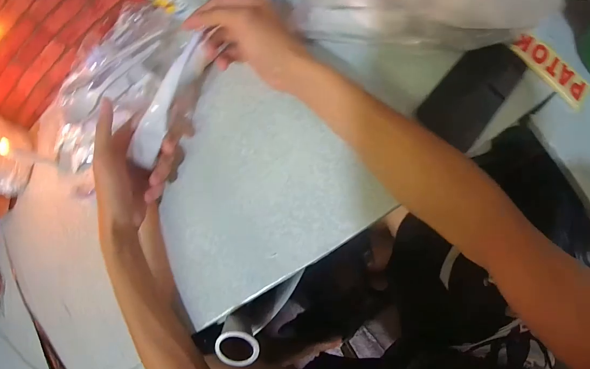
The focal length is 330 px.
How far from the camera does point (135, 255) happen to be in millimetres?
310

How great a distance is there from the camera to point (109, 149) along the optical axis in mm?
299

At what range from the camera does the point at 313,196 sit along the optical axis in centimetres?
35.7

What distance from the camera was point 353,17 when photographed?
0.29 metres

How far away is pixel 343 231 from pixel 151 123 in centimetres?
23.6

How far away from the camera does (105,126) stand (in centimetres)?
29.4

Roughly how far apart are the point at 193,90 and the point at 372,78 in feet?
0.72

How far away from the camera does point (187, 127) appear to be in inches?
15.13

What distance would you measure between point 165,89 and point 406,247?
408 mm

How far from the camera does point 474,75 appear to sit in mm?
407

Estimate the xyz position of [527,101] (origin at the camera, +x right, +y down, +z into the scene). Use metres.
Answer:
(0.279, -0.102, 0.320)

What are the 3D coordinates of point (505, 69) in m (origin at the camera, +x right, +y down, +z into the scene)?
(0.306, -0.173, 0.395)

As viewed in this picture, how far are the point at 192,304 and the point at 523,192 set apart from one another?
644 millimetres

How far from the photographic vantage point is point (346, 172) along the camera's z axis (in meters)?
0.35

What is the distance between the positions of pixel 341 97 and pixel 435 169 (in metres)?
0.11

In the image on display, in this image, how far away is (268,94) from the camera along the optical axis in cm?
37.8

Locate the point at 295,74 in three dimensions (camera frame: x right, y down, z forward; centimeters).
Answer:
(-0.2, -10.4, 30.4)
